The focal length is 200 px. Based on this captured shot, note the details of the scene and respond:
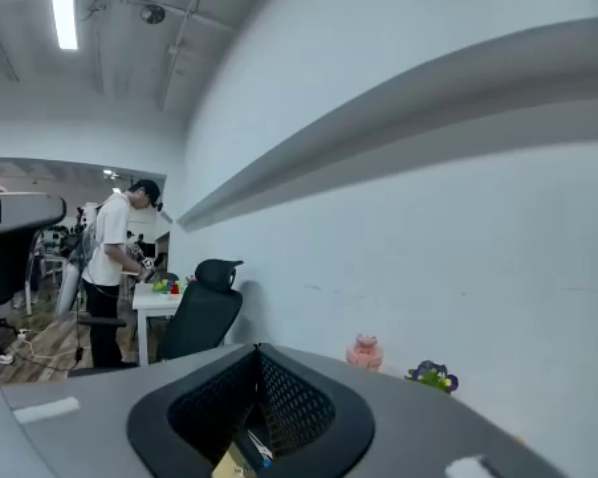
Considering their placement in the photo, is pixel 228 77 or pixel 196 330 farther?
pixel 228 77

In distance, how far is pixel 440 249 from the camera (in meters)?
0.423

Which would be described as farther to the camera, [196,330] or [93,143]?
[93,143]

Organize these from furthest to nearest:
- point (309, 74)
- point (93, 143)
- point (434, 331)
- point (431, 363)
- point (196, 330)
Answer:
1. point (93, 143)
2. point (196, 330)
3. point (309, 74)
4. point (434, 331)
5. point (431, 363)

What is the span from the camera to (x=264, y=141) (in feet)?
2.388

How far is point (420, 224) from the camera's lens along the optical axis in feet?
1.507

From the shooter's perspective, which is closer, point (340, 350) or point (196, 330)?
point (340, 350)

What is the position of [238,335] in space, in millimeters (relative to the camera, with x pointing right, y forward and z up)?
(-361, 1109, -601)

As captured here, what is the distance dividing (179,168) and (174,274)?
4.865 feet

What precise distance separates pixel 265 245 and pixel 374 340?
65.2 cm

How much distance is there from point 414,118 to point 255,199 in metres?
0.798

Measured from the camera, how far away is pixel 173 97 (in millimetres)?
1949

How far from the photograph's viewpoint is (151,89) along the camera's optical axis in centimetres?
186.8

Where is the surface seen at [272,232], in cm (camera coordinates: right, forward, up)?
(-12.0, 90.3, 3.1)

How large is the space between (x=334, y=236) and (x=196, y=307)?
718 mm

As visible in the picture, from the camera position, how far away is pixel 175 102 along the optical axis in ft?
6.735

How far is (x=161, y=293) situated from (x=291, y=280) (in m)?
1.048

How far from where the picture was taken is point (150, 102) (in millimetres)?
2051

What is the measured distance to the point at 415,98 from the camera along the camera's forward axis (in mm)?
403

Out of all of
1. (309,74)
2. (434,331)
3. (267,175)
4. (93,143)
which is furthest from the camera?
(93,143)

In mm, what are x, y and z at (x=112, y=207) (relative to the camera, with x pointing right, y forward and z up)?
(-1124, 887, 212)

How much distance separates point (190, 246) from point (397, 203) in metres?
2.179

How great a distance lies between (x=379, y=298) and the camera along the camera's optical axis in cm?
52.3
